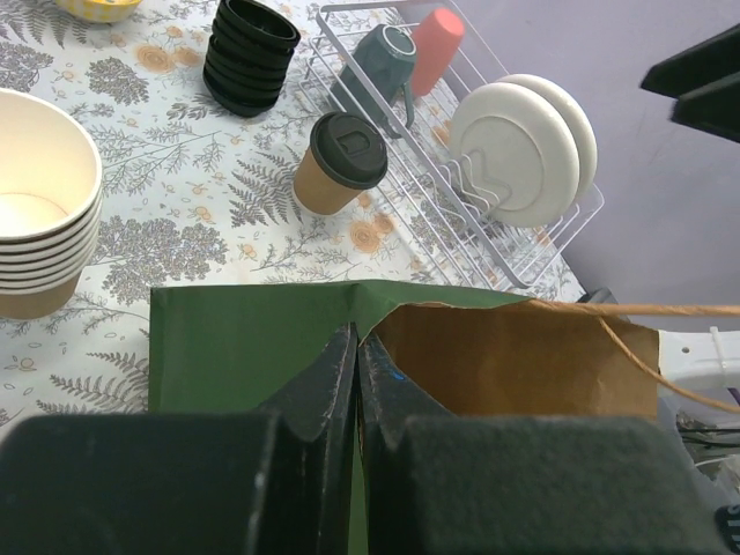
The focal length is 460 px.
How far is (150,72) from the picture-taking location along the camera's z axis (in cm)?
50.1

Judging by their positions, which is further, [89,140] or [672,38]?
[672,38]

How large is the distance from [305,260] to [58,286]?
0.818 ft

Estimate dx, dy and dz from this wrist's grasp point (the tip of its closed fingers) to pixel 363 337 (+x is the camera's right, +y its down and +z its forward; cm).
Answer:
(0.2, -0.2, -1.9)

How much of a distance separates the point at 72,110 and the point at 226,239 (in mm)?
191

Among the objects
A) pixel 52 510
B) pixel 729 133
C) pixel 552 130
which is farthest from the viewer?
pixel 552 130

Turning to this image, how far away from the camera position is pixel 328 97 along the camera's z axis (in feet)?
1.986

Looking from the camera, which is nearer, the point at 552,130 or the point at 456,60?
the point at 552,130

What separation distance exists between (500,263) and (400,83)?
0.250m

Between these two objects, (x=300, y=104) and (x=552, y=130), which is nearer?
(x=552, y=130)

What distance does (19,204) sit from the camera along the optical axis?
0.970 feet

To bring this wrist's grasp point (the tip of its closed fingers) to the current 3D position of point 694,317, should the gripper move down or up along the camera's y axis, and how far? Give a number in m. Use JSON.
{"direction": "down", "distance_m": 0.039}

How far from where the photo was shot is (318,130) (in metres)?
0.460

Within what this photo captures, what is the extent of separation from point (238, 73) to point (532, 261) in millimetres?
499

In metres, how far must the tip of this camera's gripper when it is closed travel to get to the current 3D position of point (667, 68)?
0.237

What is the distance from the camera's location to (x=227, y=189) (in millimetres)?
489

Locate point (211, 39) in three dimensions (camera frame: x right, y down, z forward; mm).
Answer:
(-164, -265, 492)

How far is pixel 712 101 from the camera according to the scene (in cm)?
21.0

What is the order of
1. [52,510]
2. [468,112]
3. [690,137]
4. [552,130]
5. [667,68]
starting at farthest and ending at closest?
[690,137], [468,112], [552,130], [667,68], [52,510]

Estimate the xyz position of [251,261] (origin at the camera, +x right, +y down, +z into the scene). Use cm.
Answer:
(-11.3, -2.1, 46.9)

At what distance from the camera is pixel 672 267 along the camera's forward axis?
71.6 centimetres

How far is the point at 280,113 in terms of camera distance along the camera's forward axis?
575mm

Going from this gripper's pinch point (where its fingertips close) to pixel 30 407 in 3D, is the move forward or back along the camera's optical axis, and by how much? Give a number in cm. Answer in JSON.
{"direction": "forward", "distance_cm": 17.7}

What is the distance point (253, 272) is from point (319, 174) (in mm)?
121

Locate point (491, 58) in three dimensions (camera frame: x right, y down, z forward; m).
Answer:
(0.231, -0.394, 0.793)

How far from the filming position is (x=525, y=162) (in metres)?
0.563

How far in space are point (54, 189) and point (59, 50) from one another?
0.260 meters
